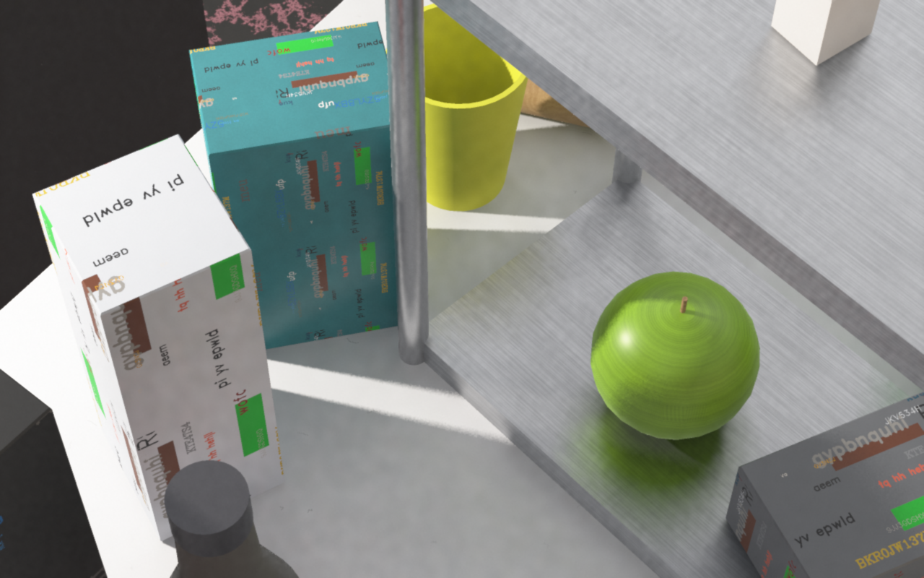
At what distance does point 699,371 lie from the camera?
0.862 metres

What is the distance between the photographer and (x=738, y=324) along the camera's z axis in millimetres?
876

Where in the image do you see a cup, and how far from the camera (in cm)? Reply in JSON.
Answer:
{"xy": [468, 129], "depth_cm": 95.3}

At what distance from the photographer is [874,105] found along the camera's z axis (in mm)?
686

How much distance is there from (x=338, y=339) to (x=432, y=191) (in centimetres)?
10.2

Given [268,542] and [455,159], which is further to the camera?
[455,159]

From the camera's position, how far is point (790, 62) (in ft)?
2.291

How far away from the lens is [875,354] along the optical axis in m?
0.969

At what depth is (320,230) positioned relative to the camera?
896mm

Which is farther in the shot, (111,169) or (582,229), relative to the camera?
(582,229)

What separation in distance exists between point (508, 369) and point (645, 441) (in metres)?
0.079

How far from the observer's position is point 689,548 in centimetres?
88.3

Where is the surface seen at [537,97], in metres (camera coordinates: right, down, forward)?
(0.043, -0.108, 1.043)

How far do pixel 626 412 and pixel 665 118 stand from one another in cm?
23.5

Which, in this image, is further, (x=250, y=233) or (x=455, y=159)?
(x=455, y=159)

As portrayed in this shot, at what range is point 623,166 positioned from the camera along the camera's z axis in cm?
100.2

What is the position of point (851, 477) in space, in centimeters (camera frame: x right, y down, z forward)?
(17.8, 8.6, 84.8)

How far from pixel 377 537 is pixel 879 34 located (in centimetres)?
35.7
